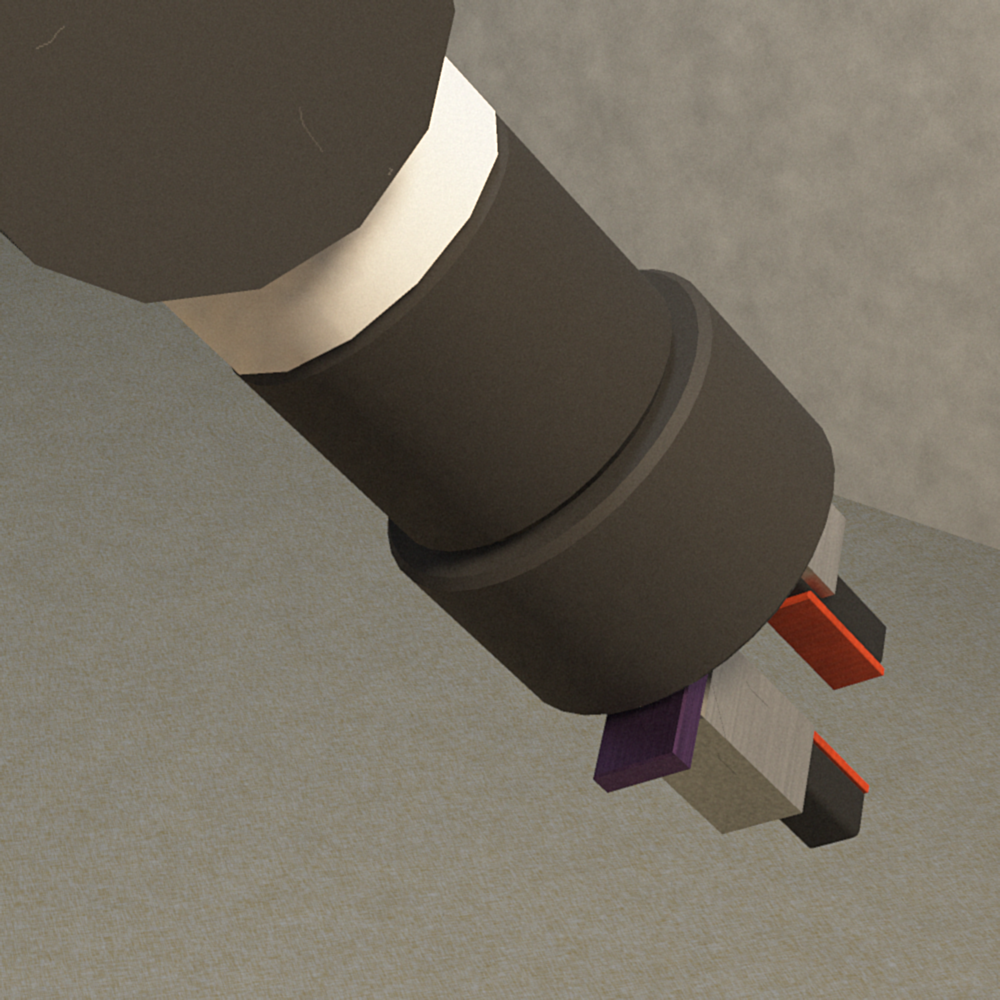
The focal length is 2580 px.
**Question:** what depth is the spot at (621,515) at
**Answer:** 49.0 centimeters.

**Question:** what depth is the spot at (927,895) at
**Answer:** 226.9 centimeters.

**Question:** what depth is the spot at (478,576) at
**Answer:** 50.2 centimeters.

**Question:** what depth is the spot at (847,671) at
**Answer:** 58.9 centimeters.

**Question:** what depth is the spot at (988,922) at
**Answer:** 223.1 centimeters.

**Question:** what depth is the spot at (351,44) at
**Answer:** 43.1 centimeters.

**Question:** Work out how far the spot at (599,531) is from the camera's viewpoint.
**Answer:** 49.0 centimeters.

**Question:** How far from the spot at (478,576) is the spot at (351,44)?
**Answer:** 11.7 centimeters.

